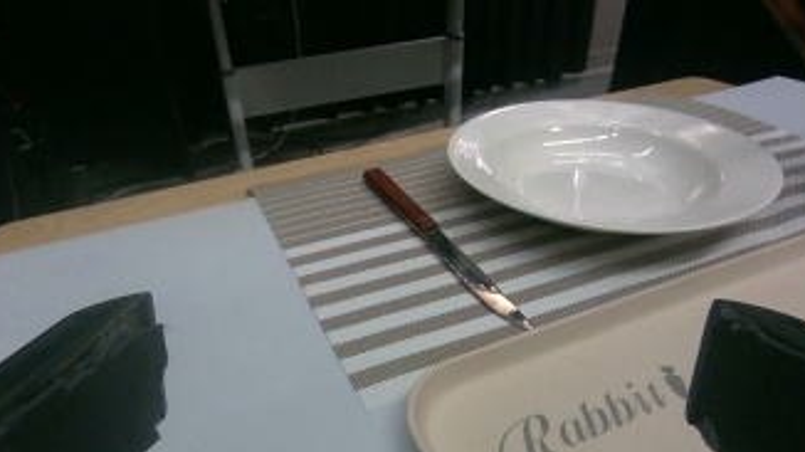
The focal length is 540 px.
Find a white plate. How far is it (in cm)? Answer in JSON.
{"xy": [603, 166], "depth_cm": 41.2}
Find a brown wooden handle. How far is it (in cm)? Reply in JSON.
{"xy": [381, 184], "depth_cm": 40.3}
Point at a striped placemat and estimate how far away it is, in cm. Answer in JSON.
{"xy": [403, 319], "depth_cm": 29.2}
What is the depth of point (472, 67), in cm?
234.3
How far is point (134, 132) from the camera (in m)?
1.630
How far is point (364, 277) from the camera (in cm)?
32.5
